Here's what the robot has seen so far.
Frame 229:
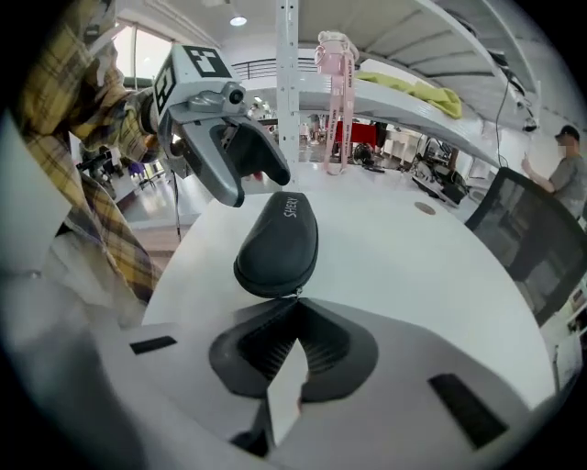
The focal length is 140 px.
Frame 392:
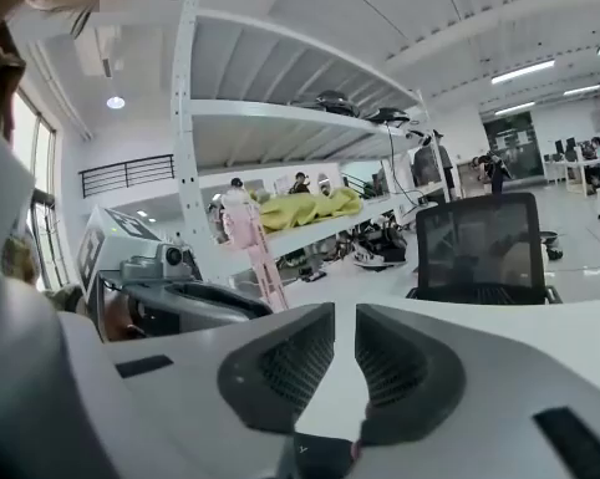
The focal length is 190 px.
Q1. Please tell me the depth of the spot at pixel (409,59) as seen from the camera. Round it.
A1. The depth is 145 centimetres.

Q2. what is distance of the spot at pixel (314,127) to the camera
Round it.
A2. 75 centimetres from the camera.

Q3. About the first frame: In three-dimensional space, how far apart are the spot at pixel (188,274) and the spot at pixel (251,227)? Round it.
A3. About 12 centimetres.

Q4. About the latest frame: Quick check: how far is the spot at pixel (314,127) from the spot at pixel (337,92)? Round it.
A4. Somewhere around 32 centimetres.

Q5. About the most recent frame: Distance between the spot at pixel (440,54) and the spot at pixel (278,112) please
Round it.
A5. Just about 306 centimetres.

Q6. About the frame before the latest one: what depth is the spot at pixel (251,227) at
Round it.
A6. Estimated at 22 centimetres.

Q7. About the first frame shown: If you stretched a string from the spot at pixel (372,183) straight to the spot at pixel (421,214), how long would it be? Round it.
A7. Looks like 47 centimetres.

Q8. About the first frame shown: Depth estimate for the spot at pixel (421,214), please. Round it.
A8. 25 centimetres.

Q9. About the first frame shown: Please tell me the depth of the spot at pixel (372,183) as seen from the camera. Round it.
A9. The camera is 65 centimetres from the spot at pixel (372,183).

